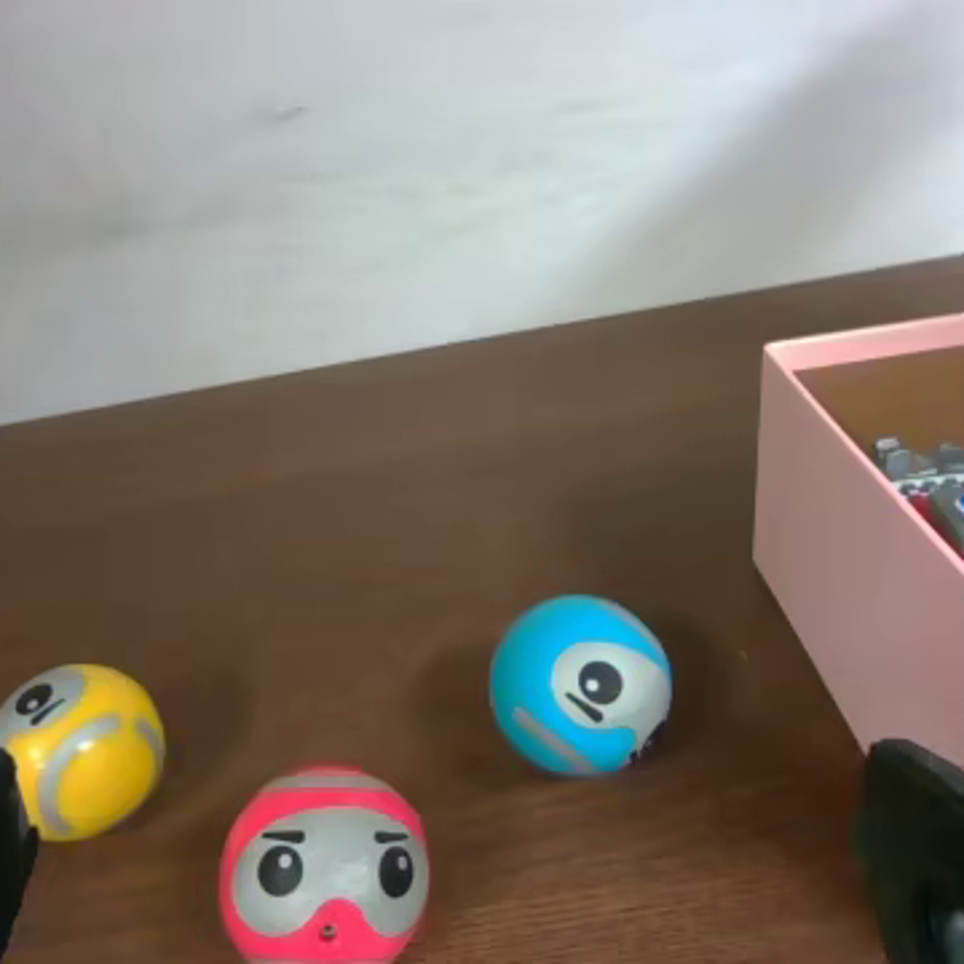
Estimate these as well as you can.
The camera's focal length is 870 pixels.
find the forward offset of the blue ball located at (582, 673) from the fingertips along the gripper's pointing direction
14.1 cm ahead.
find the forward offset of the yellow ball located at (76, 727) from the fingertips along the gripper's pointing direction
14.3 cm ahead.
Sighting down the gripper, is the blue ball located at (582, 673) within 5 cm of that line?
No.
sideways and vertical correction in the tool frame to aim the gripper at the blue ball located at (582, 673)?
Go 4.0 cm right and 9.5 cm down.
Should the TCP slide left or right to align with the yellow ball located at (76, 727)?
From what I can see, left.
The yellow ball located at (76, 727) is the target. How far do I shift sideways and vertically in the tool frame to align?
You'd move 11.9 cm left and 11.9 cm down.
